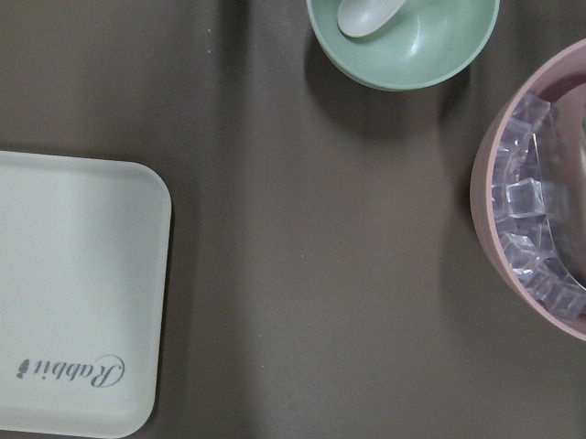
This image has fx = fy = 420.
Looking at point (129, 287) and point (525, 86), the one further back is point (129, 287).
From where the picture was taken, point (285, 150) is about 0.347 meters away.
In this image, the depth of point (351, 101) is roughly 0.347 meters.
The camera sees point (258, 92) at a depth of 0.346 meters.
